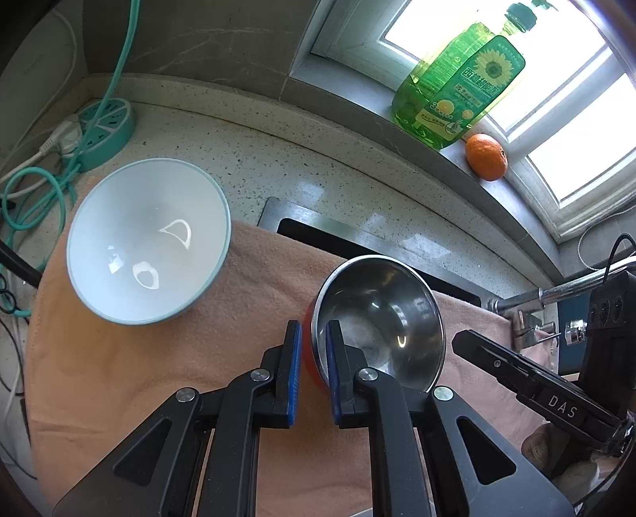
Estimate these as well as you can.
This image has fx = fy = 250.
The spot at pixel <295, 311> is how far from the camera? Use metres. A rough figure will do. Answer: 0.19 metres
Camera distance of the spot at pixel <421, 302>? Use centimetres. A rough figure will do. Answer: 17 centimetres
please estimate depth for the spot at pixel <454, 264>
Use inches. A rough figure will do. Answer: 13 inches
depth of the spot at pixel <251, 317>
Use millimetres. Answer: 174 millimetres
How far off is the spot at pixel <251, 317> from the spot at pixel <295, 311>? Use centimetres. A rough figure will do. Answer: 3 centimetres
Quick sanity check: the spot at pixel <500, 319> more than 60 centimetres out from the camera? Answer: no
